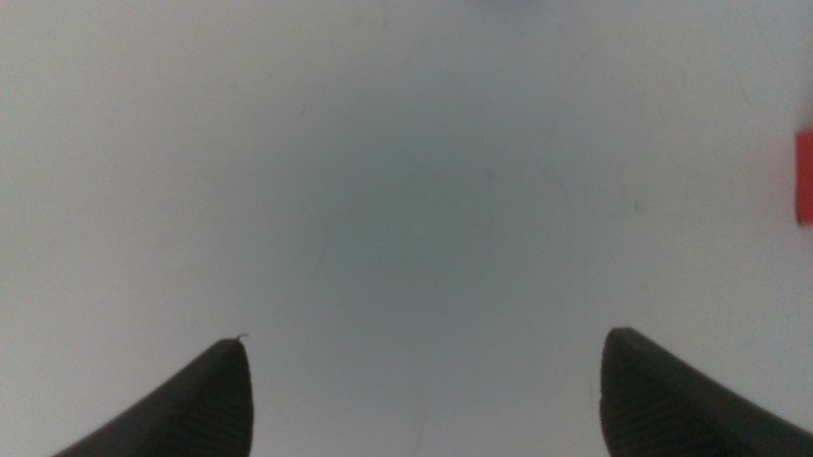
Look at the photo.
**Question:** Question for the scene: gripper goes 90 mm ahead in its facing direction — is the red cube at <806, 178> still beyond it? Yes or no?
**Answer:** yes

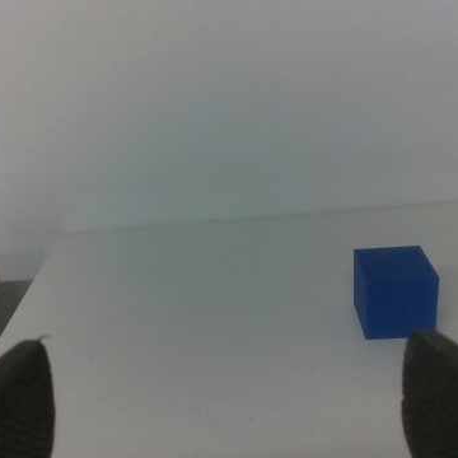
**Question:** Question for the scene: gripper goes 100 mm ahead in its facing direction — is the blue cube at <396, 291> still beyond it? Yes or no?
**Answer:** yes

